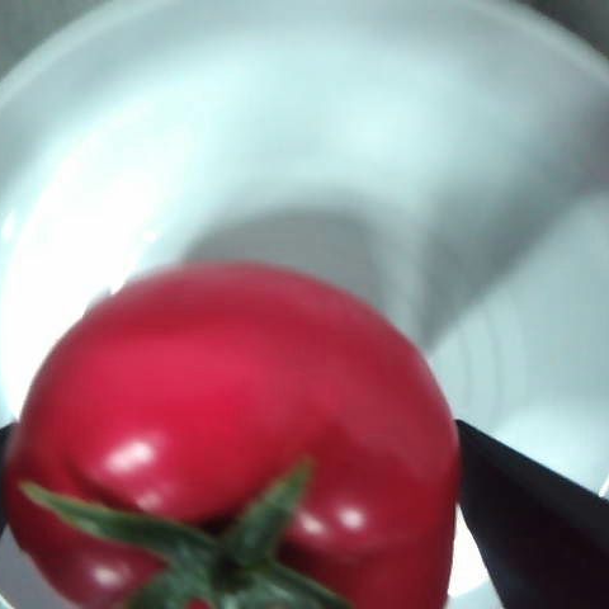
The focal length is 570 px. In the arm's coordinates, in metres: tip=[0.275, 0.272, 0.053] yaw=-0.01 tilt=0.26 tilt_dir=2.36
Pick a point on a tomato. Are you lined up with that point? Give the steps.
Tomato: at (225, 379)
Spot straight below the gripper: (239, 440)
Error right in the picture ≈ 0.005 m, after correcting for the viewing angle (in raw pixels, the point is left of the landing spot)
Error up in the picture ≈ 0.026 m
Picture right, in the arm's axes = (cos(yaw), sin(yaw)) = (cos(-0.01), sin(-0.01)) = (1.000, -0.010)
Picture up, in the arm's axes = (-sin(yaw), cos(yaw)) = (0.010, 1.000)
Move = error right × picture right + error up × picture up = 0.005 × (1.000, -0.010) + 0.026 × (0.010, 1.000) = (0.005, 0.026) m
Goal = tip + move = (0.275, 0.272) + (0.005, 0.026) = (0.280, 0.298) m
Length of the move = √(0.005² + 0.026²) = 0.026 m
Lined up (within 0.02 m)? 0.026 ≥ 0.02, so no
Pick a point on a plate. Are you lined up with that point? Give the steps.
Plate: at (237, 126)
Spot straight below the gripper: (239, 440)
Error right in the picture ≈ -0.005 m
Error up in the picture ≈ 0.067 m
Picture right, in the arm's axes = (cos(yaw), sin(yaw)) = (cos(-0.01), sin(-0.01)) = (1.000, -0.010)
Picture up, in the arm's axes = (-sin(yaw), cos(yaw)) = (0.010, 1.000)
Move = error right × picture right + error up × picture up = -0.005 × (1.000, -0.010) + 0.067 × (0.010, 1.000) = (-0.004, 0.067) m
Goal = tip + move = (0.275, 0.272) + (-0.004, 0.067) = (0.271, 0.339) m
Length of the move = √((-0.004)² + 0.067²) = 0.067 m
Lined up (within 0.02 m)? 0.067 ≥ 0.02, so no
